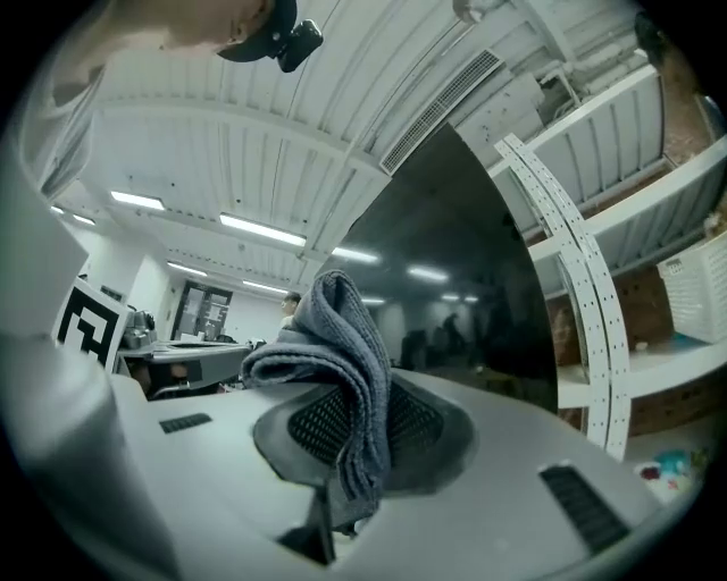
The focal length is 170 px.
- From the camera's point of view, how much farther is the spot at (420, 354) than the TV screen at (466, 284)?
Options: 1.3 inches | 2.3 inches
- 2.3 inches
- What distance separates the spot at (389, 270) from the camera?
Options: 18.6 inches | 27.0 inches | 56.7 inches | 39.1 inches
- 18.6 inches
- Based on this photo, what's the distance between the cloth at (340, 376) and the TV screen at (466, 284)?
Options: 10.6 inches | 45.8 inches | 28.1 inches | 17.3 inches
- 10.6 inches
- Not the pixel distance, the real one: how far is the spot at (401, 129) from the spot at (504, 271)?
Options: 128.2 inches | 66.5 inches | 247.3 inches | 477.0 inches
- 66.5 inches
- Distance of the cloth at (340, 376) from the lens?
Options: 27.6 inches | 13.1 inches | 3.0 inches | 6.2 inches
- 3.0 inches
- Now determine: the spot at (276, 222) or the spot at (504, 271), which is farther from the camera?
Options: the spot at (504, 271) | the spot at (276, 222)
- the spot at (276, 222)
